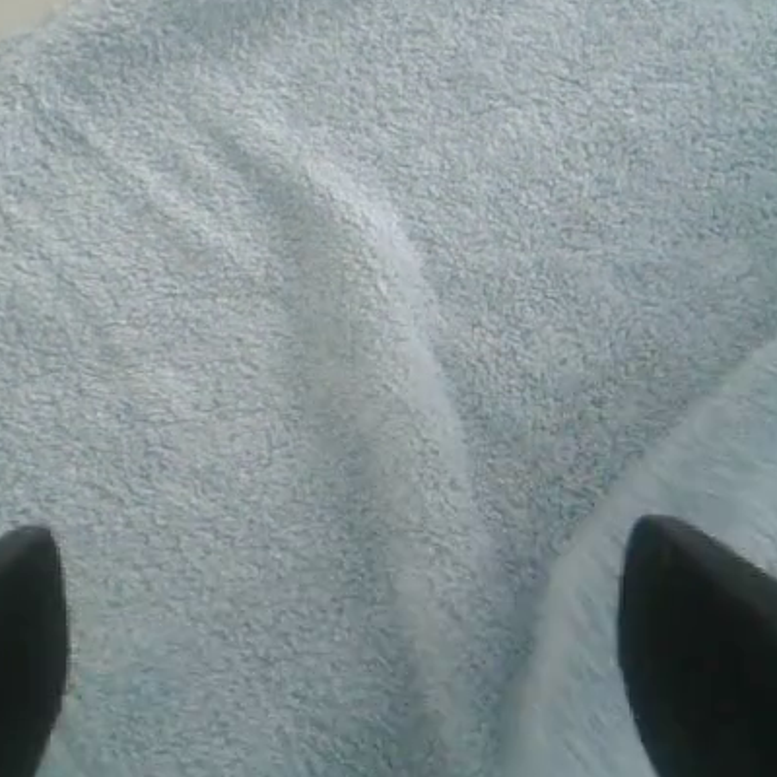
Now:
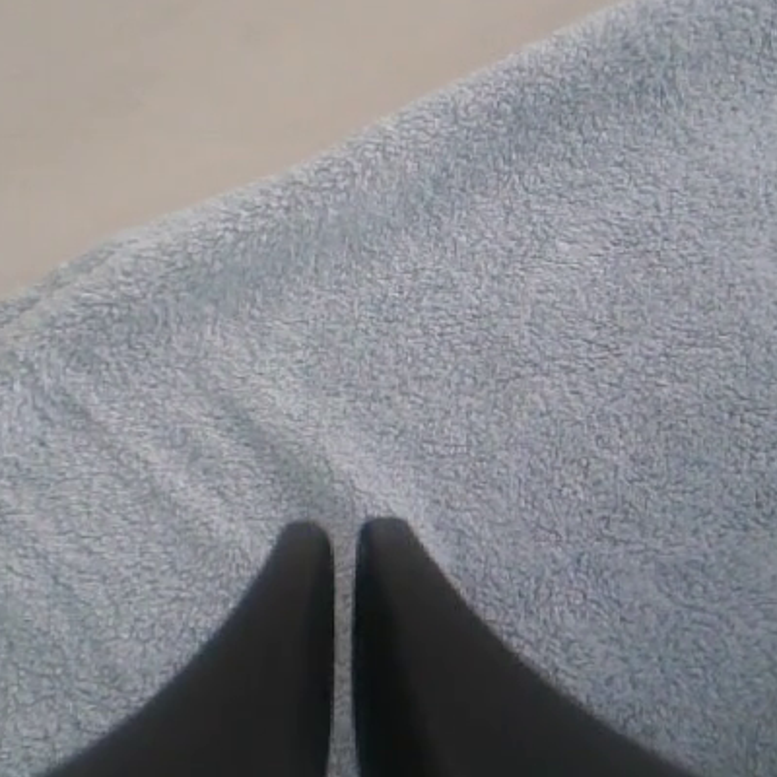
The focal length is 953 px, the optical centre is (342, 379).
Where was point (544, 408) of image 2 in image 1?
[515, 136]
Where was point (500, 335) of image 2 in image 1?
[475, 72]
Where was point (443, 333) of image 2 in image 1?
[421, 71]
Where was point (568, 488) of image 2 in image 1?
[533, 205]
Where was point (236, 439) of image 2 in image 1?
[223, 164]
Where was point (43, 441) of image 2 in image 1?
[46, 164]
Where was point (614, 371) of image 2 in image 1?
[584, 104]
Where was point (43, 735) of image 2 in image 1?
[51, 399]
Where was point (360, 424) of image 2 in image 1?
[340, 150]
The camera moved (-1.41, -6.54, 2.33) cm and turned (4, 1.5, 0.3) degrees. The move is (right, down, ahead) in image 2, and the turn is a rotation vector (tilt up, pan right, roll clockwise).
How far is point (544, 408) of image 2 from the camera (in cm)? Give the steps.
In image 1: (515, 136)
Lens distortion: small
With the camera's turn undone = (515, 136) rotated by (-4, -1.5, -0.3) degrees = (486, 206)
Shift in y = 206 - 408 = -202 px
Pixels from centre = 206 - 379 = -173 px
Depth = (focal length * move down - pixels from centre * move ahead) / shift = (953 * (-6.54) - (-173) * 2.33) / (-202) = (-6232.62 - (-403.09)) / (-202) = -5829.53 / (-202) = 28.9 cm
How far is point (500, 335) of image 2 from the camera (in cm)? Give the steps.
In image 1: (475, 72)
Lens distortion: small
With the camera's turn undone = (475, 72) rotated by (-4, -1.5, -0.3) degrees = (446, 144)
Shift in y = 144 - 335 = -191 px
Pixels from centre = 144 - 379 = -235 px
Depth = (focal length * move down - pixels from centre * move ahead) / shift = (953 * (-6.54) - (-235) * 2.33) / (-191) = (-6232.62 - (-547.55)) / (-191) = -5685.07 / (-191) = 29.8 cm
